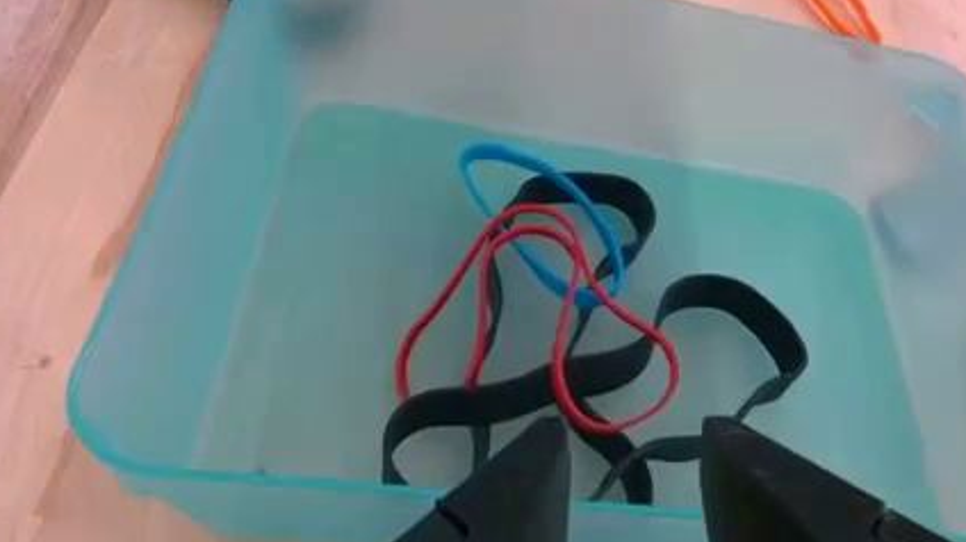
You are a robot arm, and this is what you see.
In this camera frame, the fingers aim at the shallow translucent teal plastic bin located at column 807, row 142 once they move up.
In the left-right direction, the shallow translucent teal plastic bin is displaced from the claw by 0.09 metres right.
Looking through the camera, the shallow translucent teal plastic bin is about 0.30 metres away.
